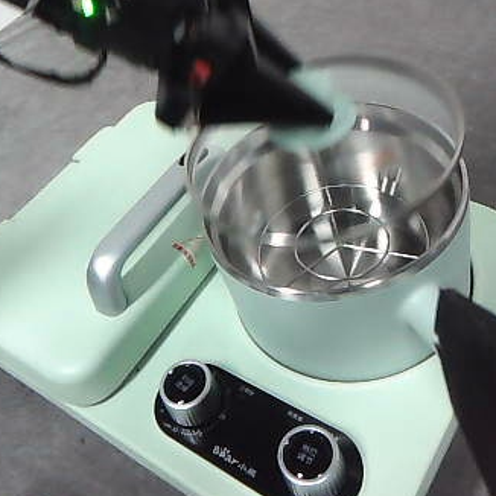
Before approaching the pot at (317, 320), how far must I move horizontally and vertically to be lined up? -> It needs 57 mm right and 143 mm down.
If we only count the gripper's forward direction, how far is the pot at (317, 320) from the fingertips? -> That'd be 202 mm.
